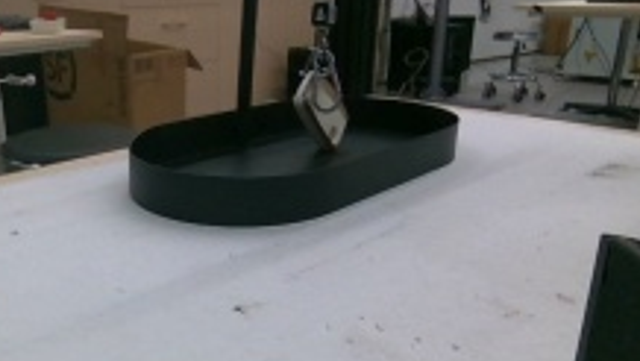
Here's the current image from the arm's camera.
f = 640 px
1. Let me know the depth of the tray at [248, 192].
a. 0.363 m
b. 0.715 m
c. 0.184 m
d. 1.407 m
a. 0.363 m
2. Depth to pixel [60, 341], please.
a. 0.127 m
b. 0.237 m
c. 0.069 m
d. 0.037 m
b. 0.237 m
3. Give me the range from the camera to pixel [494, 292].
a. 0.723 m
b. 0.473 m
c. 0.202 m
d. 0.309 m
d. 0.309 m
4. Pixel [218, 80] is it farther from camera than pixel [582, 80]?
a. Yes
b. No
b. No
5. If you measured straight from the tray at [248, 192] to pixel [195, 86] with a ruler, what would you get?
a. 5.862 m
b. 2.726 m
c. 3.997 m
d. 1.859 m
b. 2.726 m
